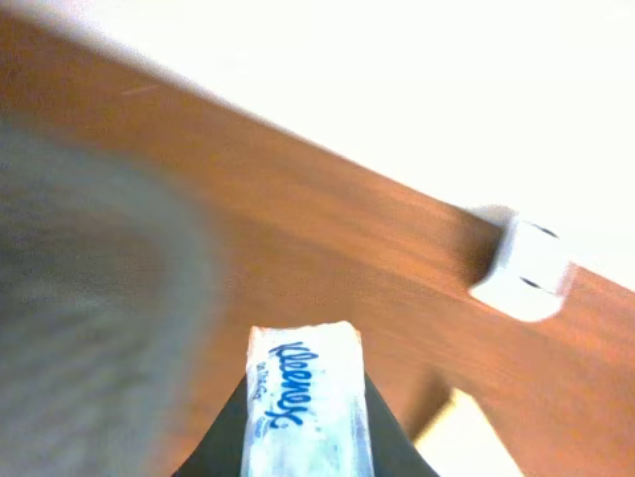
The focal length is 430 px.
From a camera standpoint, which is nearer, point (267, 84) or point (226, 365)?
point (226, 365)

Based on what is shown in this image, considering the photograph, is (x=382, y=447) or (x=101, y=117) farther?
(x=101, y=117)

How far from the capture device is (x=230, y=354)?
49.8 cm

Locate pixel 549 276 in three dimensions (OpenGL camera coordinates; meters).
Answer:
(0.332, -0.054, -0.616)

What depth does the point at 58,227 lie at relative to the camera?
0.477 meters

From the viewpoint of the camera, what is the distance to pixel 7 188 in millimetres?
471

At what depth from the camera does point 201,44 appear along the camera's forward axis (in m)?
0.536

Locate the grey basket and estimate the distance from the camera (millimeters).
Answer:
(32, 266), 453 millimeters

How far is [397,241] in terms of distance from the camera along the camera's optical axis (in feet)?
2.076

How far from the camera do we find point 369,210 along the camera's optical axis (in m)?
0.635

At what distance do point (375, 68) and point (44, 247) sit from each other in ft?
1.388

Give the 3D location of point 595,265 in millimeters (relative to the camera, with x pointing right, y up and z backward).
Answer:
(478, -47, -739)

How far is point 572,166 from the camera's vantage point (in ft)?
1.815

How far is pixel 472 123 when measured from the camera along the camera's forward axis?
536 mm

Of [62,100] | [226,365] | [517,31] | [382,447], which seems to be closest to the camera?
[382,447]

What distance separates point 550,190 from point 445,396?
1.055ft

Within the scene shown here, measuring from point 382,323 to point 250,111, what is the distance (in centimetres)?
35.2

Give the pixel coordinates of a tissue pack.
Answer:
(306, 386)

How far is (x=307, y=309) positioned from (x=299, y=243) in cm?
8.9
